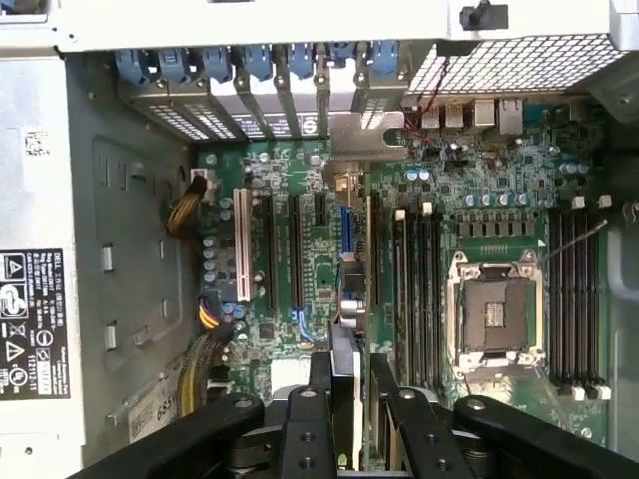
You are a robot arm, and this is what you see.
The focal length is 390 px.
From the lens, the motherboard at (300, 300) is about 12in away.
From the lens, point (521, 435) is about 3in away.
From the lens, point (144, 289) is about 9in away.
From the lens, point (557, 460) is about 3in away.
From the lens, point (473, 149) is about 12in away.
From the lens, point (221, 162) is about 12in away.
